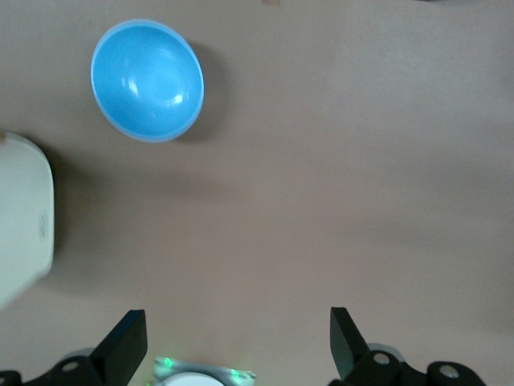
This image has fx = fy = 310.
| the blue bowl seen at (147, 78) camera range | 41.3 cm |
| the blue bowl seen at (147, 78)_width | 13.2 cm |
